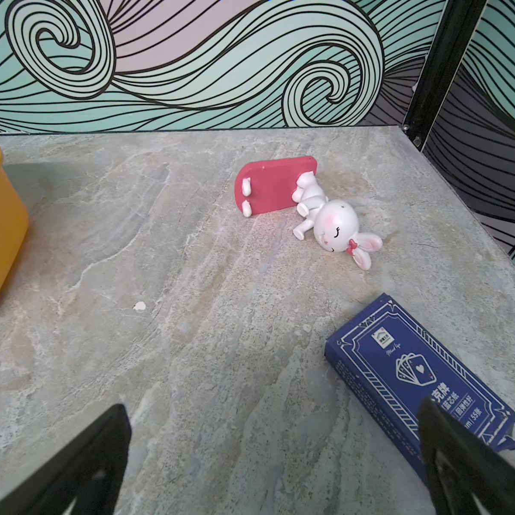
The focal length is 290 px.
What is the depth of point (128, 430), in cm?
10.0
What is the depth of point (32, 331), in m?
0.195
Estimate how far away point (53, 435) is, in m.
0.159
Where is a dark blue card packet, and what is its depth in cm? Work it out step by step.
Pixel: (413, 370)
Opposite edges: (381, 427), (461, 362)
Span in the image = sqrt((461 - 381)^2 + (427 - 362)^2) = 103 px
Physical span: about 6.6 cm
Distance from the camera = focal length * physical span / span in the image = 290 * 6.6 / 103 = 18.6 cm
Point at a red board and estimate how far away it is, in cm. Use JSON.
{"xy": [274, 186], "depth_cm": 27.1}
